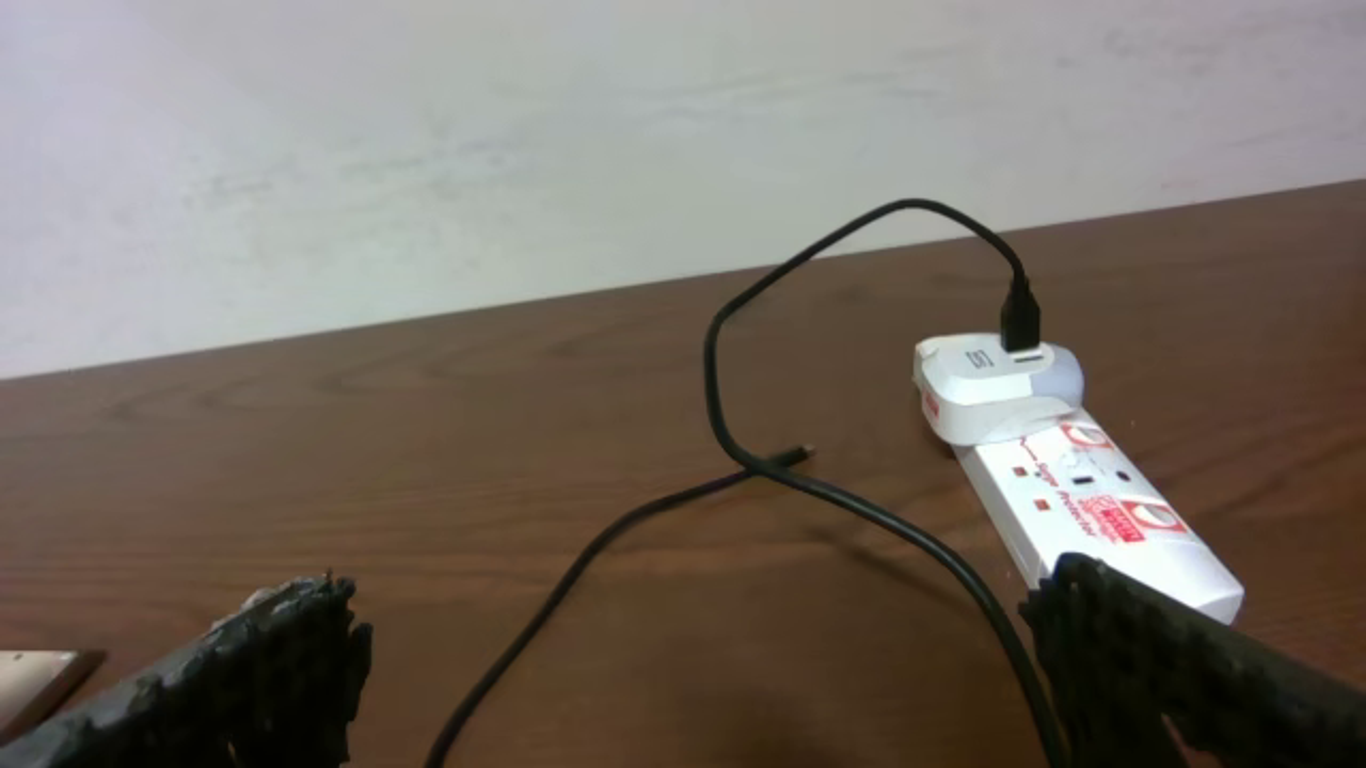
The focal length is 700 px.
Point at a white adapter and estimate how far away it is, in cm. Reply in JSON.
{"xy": [993, 391], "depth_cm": 31.5}
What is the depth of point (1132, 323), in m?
0.439
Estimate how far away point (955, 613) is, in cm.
28.1
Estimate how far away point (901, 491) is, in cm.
34.6
